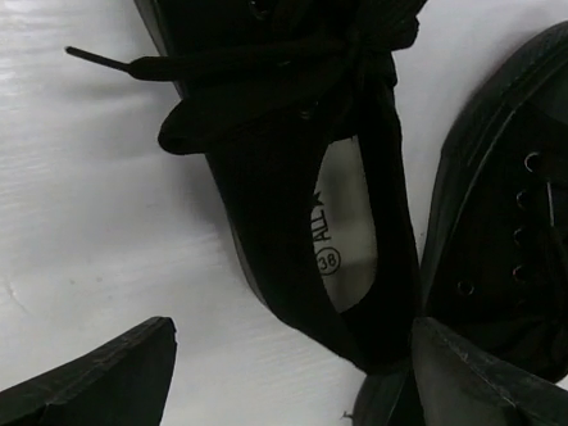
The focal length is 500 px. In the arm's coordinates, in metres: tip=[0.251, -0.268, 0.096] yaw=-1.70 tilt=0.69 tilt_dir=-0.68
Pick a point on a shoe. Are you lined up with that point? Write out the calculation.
Shoe: pixel (326, 14)
Going straight down, the gripper lands at: (223, 253)
Error right in the image ≈ 0.027 m
Error up in the image ≈ 0.090 m
Image right, in the arm's axes = (cos(yaw), sin(yaw)) = (cos(-1.70), sin(-1.70)) = (-0.129, -0.992)
Image up, in the arm's axes = (-sin(yaw), cos(yaw)) = (0.992, -0.129)
Move = error right × image right + error up × image up = 0.027 × (-0.129, -0.992) + 0.090 × (0.992, -0.129) = (0.086, -0.038) m
New position = tip + move = (0.251, -0.268) + (0.086, -0.038) = (0.337, -0.306) m
Distance to move = √(0.086² + (-0.038)²) = 0.094 m
Lined up (within 0.02 m)? 0.094 ≥ 0.02, so no
